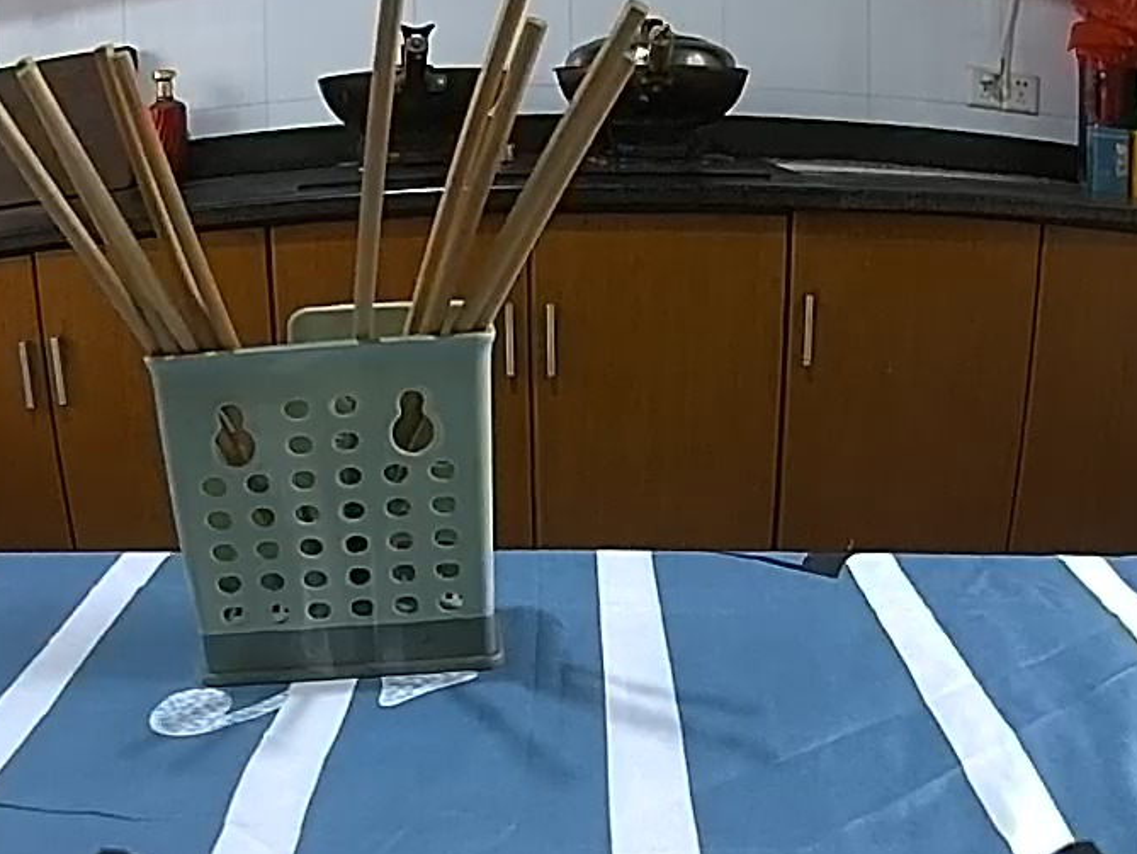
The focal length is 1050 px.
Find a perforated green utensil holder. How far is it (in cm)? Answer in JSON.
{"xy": [325, 465], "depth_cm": 39.4}
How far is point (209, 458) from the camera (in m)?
0.384
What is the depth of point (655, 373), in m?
1.537
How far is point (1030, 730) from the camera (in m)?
0.393
